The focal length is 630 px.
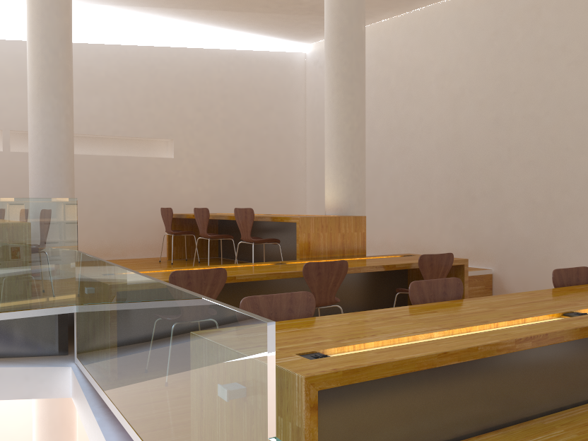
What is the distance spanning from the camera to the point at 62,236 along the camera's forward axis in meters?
4.43

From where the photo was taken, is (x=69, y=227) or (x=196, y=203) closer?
(x=69, y=227)

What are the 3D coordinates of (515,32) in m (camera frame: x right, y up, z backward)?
(2.33, 1.97, -6.61)

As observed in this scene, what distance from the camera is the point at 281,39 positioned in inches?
374

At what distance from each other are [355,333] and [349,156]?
4175 millimetres

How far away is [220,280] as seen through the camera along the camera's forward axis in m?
3.96

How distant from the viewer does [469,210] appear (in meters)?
7.17

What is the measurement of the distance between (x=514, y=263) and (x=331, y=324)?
4663 millimetres

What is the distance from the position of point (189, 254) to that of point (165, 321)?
5863 mm

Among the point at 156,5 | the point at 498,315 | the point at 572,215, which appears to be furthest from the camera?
the point at 156,5

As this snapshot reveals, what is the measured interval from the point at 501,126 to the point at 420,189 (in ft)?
4.56

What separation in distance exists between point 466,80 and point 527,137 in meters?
1.10

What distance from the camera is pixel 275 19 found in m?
8.38

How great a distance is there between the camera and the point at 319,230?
5659 millimetres

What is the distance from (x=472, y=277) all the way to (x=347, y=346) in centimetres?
489

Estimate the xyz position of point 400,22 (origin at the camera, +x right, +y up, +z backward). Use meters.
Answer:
(1.37, 2.54, -8.09)

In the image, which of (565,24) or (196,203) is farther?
(196,203)

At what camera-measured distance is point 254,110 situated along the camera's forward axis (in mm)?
9440

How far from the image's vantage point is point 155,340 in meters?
2.68

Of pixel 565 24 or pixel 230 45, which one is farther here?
pixel 230 45

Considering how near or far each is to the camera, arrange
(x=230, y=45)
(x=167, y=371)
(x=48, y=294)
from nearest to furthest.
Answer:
(x=167, y=371) → (x=48, y=294) → (x=230, y=45)

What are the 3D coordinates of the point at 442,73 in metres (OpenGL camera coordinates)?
(1.77, 1.75, -7.48)

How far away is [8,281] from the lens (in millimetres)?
4218
